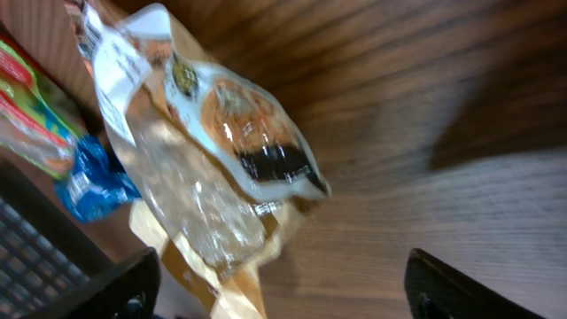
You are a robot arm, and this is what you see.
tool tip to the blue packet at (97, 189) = 17.9 centimetres
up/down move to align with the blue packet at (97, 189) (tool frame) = 3.8 centimetres down
